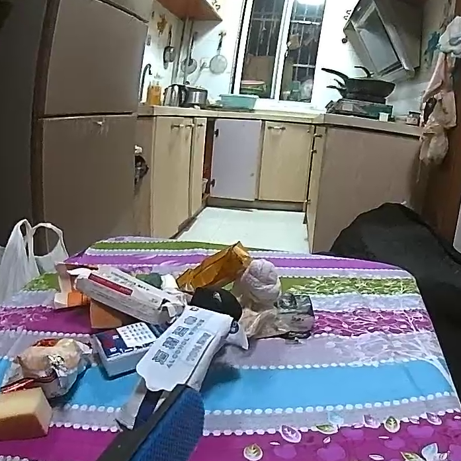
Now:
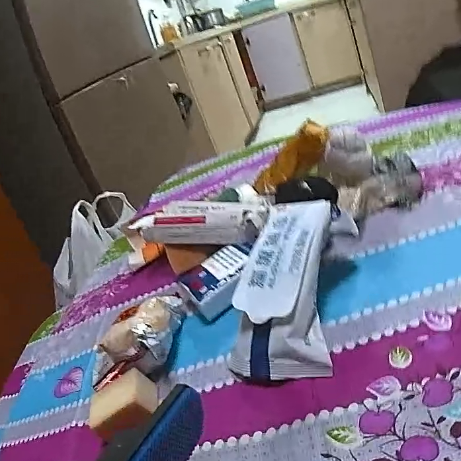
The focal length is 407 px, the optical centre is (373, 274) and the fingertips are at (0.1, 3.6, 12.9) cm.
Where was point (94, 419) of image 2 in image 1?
out of view
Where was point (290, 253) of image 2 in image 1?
[191, 347]
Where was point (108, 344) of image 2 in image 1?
[24, 359]
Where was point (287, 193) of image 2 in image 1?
[202, 298]
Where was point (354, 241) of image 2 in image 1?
[243, 354]
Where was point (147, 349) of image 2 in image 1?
[56, 377]
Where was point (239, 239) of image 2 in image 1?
[152, 321]
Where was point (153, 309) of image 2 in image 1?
[68, 348]
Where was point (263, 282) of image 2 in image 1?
[164, 361]
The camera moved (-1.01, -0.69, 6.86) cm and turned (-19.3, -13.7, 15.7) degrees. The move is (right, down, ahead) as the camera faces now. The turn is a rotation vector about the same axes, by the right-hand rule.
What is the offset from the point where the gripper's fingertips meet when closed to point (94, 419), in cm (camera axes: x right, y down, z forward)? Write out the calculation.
In image 1: out of view, so can't triangulate
Depth by eye ≈ 22.4 cm
Right of the camera ≈ -19.7 cm
Down from the camera ≈ 10.3 cm
From the fingertips = (right, down, depth) - fingertips = (-19.7, 10.3, 22.4) - (0.1, 3.6, 12.9) = (-19.8, 6.7, 9.5) cm
Between the fingers? no
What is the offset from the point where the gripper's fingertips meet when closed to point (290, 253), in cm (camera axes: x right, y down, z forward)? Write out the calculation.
In image 1: (191, 347)
Lens distortion: too large to triangulate
Depth by eye ≈ 25.6 cm
Right of the camera = (x - centre x) * depth / focal length = (290 - 373) * 25.6 / 407 = -5.2 cm
Down from the camera = (y - centre y) * depth / focal length = (253 - 274) * 25.6 / 407 = -1.3 cm
From the fingertips = (right, down, depth) - fingertips = (-5.2, -1.3, 25.6) - (0.1, 3.6, 12.9) = (-5.3, -4.9, 12.7) cm
Between the fingers? no
